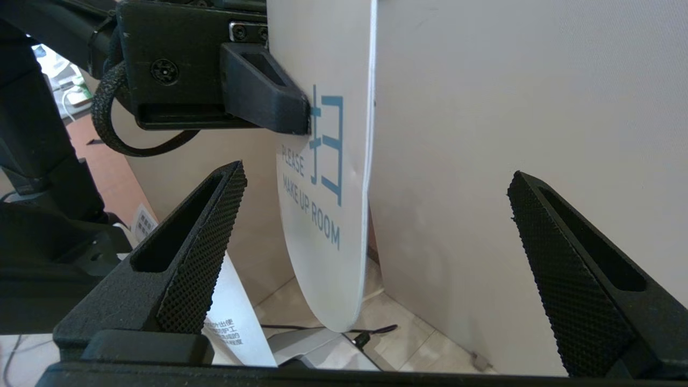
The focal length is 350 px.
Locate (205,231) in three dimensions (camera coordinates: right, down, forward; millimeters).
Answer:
(-36, 9, 88)

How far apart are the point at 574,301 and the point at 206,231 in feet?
0.30

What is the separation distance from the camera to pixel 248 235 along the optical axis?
0.88 meters

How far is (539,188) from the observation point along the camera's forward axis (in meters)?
0.11

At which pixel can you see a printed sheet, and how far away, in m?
(236, 323), 0.270 m

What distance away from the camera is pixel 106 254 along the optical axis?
241 millimetres

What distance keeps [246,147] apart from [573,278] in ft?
2.46

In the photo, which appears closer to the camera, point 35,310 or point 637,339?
point 637,339

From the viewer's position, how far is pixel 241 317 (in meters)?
0.27

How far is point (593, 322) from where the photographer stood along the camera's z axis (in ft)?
0.25

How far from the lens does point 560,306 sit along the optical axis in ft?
0.29

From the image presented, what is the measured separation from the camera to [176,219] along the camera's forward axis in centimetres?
9.1

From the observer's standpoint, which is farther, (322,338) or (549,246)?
(322,338)

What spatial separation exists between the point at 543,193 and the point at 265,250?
889 mm

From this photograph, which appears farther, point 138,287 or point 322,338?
point 322,338

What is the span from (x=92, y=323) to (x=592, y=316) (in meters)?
0.10

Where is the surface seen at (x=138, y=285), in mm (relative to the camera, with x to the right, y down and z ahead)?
(-42, 18, 70)

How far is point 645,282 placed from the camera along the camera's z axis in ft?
0.25
